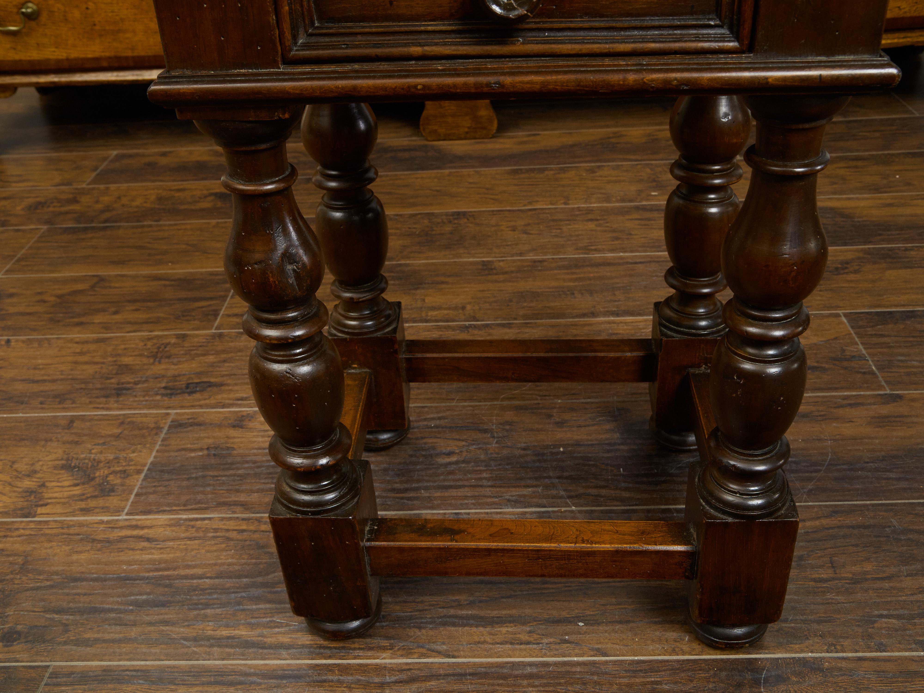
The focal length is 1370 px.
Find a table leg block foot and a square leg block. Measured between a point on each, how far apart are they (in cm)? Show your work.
Table leg block foot: at (345, 626), depth ≈ 106.1 cm
Square leg block: at (383, 374), depth ≈ 122.4 cm
Gap across the image ≈ 19.2 cm
Depth gap = 122.4 - 106.1 = 16.3 cm
Straight-line distance = sqrt(gap across the image^2 + depth gap^2) = sqrt(19.2^2 + 16.3^2) = 25.2 cm
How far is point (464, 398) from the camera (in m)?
1.334
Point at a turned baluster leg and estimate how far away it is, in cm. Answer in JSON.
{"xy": [761, 377], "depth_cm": 93.5}
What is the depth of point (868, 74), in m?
0.824
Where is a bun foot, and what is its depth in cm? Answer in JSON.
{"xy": [728, 635], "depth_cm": 103.3}
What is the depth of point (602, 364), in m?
1.209
